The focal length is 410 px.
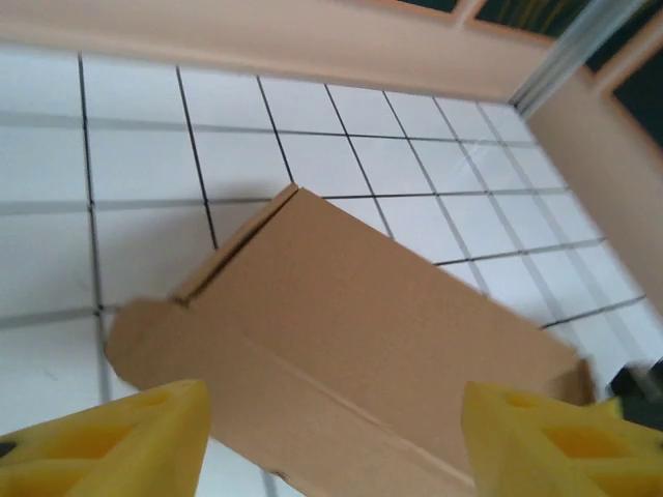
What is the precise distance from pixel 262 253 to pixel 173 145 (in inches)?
8.67

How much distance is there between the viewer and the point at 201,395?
88mm

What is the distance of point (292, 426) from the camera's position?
213 millimetres

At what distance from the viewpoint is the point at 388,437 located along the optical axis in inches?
8.44

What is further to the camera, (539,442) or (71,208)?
(71,208)

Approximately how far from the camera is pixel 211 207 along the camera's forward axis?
1.323ft

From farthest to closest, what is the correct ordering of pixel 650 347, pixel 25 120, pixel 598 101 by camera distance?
1. pixel 598 101
2. pixel 650 347
3. pixel 25 120

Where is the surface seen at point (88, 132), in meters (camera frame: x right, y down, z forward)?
(-0.234, -0.115, 0.394)

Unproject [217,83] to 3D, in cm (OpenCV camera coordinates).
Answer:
(-13.7, -20.4, 49.6)

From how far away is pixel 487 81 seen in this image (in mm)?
737

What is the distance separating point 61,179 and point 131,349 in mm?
236

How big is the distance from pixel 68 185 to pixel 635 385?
1.657 ft

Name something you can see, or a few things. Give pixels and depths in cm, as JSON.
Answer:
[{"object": "paper box", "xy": [363, 300], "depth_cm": 27.8}]

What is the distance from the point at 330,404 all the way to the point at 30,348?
0.22 meters

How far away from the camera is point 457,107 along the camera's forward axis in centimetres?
68.3

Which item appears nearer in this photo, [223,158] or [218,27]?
[223,158]

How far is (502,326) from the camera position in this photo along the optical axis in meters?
0.31

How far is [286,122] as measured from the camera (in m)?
0.51
